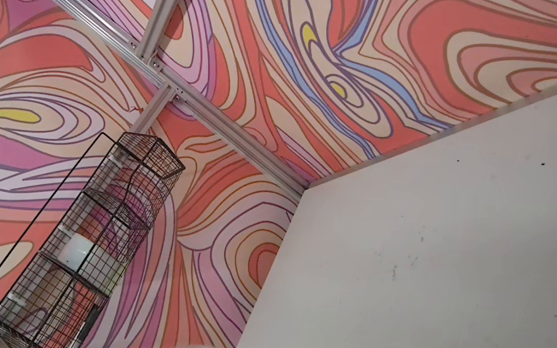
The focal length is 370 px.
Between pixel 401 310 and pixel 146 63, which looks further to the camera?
pixel 146 63

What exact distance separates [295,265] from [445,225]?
11.09 inches

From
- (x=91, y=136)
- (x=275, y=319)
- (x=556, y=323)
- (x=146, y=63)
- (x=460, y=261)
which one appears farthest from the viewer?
(x=146, y=63)

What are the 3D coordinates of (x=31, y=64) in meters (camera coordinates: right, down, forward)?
(-0.500, -0.210, 0.661)

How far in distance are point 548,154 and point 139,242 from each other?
514 millimetres

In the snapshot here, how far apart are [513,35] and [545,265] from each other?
0.259 m

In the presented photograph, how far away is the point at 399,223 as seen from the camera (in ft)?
1.843

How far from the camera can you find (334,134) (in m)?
0.754

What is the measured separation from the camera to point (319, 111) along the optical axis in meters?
0.724

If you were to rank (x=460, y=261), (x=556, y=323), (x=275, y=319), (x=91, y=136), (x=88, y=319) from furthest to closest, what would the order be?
(x=91, y=136) > (x=275, y=319) > (x=88, y=319) > (x=460, y=261) > (x=556, y=323)

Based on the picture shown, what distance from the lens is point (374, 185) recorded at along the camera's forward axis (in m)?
0.668

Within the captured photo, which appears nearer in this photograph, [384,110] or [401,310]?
[401,310]

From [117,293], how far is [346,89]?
0.533 metres

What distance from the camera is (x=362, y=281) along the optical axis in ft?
1.788

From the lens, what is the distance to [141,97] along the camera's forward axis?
0.772 m

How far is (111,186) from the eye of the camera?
2.190 ft

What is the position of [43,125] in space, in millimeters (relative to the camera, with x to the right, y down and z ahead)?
(-462, -90, 647)

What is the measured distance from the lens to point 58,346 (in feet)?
1.873

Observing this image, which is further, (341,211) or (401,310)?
(341,211)

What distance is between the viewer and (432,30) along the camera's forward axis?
539 millimetres

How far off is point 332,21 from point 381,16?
0.068m

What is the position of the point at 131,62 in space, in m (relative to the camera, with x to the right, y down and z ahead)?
(-0.327, -0.232, 0.772)

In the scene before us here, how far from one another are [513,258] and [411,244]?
12.0 centimetres
